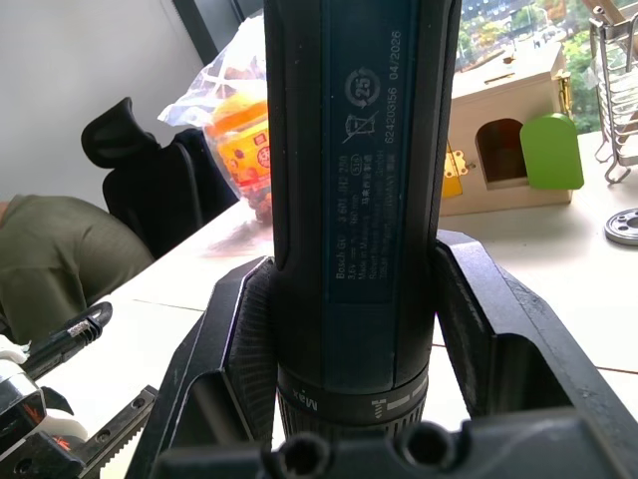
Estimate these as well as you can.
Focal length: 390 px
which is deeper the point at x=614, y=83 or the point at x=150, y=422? point at x=614, y=83
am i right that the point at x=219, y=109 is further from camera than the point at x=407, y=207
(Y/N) Y
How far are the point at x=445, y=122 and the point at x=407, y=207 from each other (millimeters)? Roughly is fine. 17
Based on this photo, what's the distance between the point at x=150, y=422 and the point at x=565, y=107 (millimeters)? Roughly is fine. 349
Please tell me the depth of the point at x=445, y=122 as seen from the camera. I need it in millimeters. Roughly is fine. 70
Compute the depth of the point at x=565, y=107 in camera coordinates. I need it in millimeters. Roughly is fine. 299
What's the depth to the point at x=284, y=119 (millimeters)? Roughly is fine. 68
